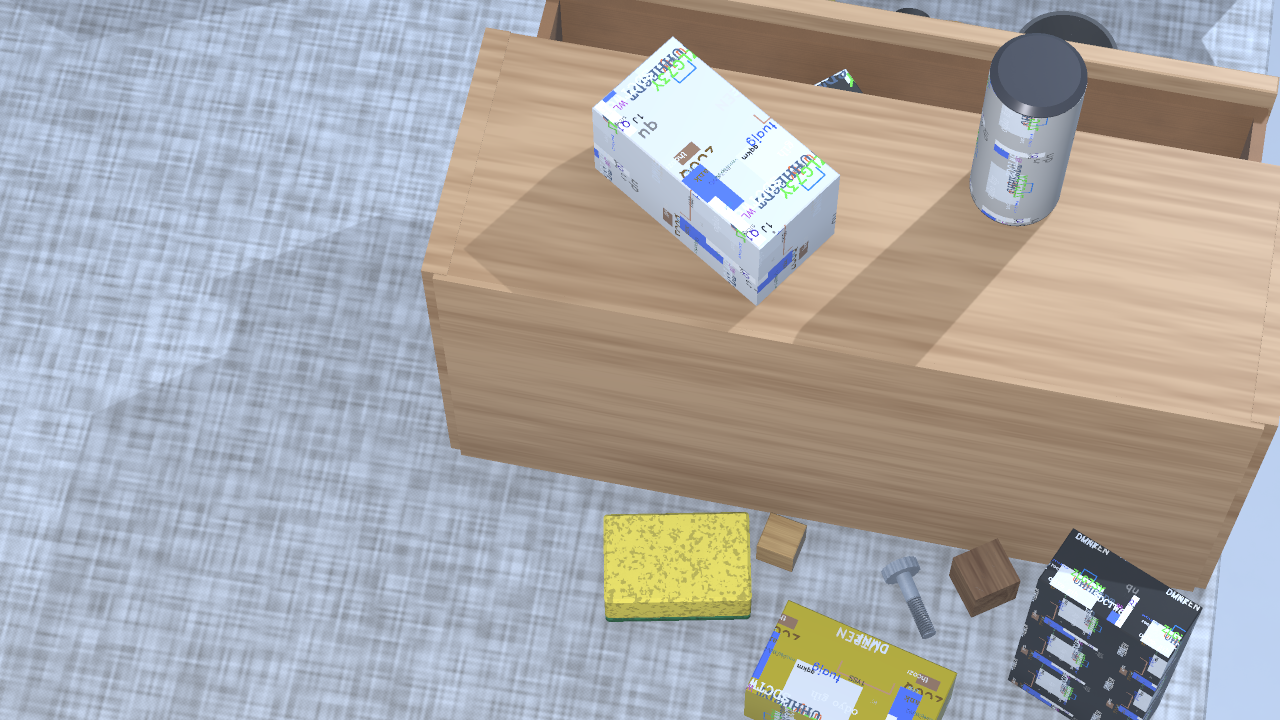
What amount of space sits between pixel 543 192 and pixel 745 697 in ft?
1.124

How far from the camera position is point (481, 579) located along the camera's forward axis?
6.298ft

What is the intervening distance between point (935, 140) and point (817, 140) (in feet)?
0.227

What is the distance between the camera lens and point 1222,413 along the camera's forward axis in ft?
5.527

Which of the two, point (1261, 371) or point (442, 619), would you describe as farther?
point (442, 619)

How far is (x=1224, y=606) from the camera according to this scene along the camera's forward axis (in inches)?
107.42

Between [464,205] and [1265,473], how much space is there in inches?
49.51

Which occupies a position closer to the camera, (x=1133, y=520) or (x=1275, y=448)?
(x=1133, y=520)

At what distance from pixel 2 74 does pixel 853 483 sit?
673mm

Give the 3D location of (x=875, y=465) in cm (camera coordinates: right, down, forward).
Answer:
(14.4, 6.4, 183.5)

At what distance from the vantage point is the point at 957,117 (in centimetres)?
176.8

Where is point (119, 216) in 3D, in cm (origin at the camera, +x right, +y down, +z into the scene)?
(-35.3, -9.7, 203.5)

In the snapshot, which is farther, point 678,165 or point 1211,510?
point 1211,510

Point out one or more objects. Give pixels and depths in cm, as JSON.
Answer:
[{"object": "box", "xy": [1101, 635], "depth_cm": 173.6}, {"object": "sponge", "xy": [677, 566], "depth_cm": 188.3}]

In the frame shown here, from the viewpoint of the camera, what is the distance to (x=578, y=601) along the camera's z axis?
1913 mm

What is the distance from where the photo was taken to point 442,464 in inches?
76.93

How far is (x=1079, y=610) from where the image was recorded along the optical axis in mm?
1727

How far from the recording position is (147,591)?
6.295 feet
